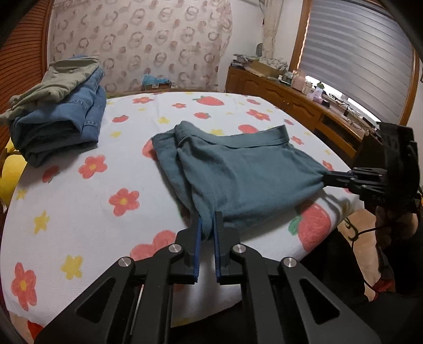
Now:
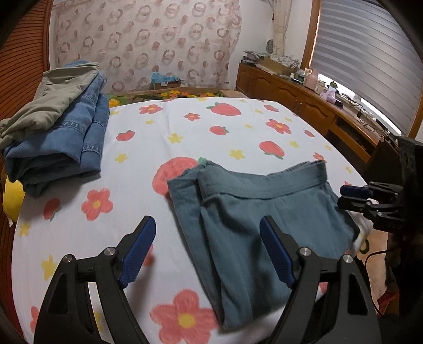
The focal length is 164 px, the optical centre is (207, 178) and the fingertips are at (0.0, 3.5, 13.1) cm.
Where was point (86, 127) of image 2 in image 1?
[88, 107]
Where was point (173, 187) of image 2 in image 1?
[156, 140]
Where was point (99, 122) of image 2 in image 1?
[98, 106]
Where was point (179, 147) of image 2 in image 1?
[166, 127]
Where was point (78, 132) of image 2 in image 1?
[82, 108]
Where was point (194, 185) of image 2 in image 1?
[173, 137]
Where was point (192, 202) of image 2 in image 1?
[171, 148]
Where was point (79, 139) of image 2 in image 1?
[82, 113]
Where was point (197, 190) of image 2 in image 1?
[175, 140]
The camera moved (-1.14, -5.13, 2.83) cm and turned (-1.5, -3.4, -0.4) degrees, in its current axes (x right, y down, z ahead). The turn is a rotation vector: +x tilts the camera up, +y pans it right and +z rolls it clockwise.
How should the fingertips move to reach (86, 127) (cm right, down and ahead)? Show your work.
In image 1: (88, 107)
Lens distortion: too large to triangulate
Depth by eye ≈ 17.5 cm
Right of the camera ≈ -17.0 cm
Down from the camera ≈ -7.1 cm
Offset = (right, down, depth) − fingertips = (-17.0, -7.1, 17.5) − (0.0, 3.5, 13.1) = (-17.0, -10.6, 4.4) cm
If I closed now, would that point be between the fingertips? no
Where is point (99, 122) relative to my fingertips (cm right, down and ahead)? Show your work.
In image 1: (98, 106)
Lens distortion: too large to triangulate
Depth by eye ≈ 21.8 cm
Right of the camera ≈ -17.9 cm
Down from the camera ≈ -9.2 cm
Offset = (right, down, depth) − fingertips = (-17.9, -9.2, 21.8) − (0.0, 3.5, 13.1) = (-17.9, -12.7, 8.7) cm
If I closed now, would that point be between the fingertips? no
